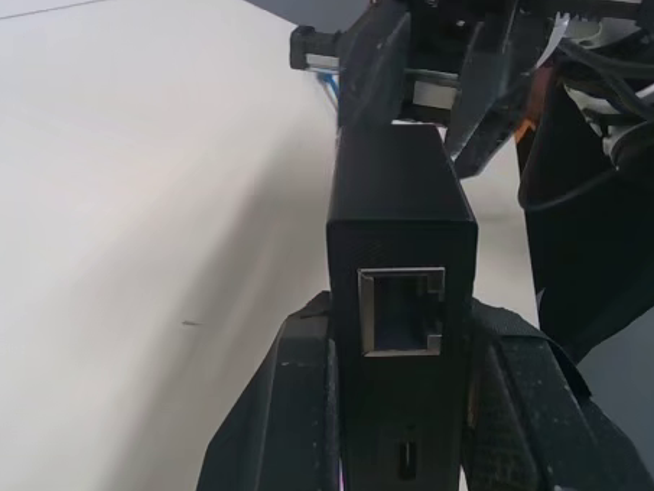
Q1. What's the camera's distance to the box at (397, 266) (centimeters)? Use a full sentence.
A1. Seen from the camera, the box at (397, 266) lies at a depth of 7.6 cm.

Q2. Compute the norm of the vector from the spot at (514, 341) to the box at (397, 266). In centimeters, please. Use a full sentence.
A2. The spot at (514, 341) and the box at (397, 266) are 1.8 cm apart.

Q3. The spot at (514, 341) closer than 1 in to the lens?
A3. nope

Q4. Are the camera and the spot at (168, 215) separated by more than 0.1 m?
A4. yep

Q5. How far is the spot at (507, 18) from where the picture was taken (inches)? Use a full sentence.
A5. The spot at (507, 18) has a depth from the camera of 6.5 in.

